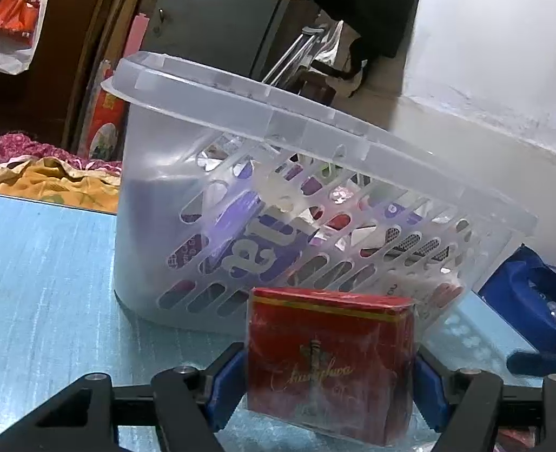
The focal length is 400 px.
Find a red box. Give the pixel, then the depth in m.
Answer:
(331, 363), 0.113 m

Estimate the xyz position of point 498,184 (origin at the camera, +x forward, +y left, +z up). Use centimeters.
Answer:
(82.8, -50.5, 10.5)

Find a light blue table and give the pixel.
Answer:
(2,282)

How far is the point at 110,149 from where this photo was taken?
229.0cm

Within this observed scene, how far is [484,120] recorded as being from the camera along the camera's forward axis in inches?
35.01

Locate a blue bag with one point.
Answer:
(548, 303)

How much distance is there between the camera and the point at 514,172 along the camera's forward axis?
0.79 metres

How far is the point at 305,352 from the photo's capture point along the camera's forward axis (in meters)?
0.12

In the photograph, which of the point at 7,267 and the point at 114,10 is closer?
the point at 7,267

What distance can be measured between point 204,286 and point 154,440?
0.283 feet

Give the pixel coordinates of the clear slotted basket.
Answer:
[197, 92]

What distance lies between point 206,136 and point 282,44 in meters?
2.51

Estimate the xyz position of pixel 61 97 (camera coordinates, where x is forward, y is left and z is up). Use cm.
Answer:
(188.9, 118.9, 71.1)

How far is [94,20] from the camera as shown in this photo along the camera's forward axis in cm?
182.4

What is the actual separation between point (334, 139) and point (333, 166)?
0.046 feet

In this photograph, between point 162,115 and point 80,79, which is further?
point 80,79

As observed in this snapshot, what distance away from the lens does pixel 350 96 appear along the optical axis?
1.41 m

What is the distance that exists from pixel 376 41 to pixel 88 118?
1706 mm

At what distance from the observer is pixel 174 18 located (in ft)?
7.22

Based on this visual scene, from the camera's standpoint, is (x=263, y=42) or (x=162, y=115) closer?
(x=162, y=115)

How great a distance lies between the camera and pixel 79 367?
0.16 m
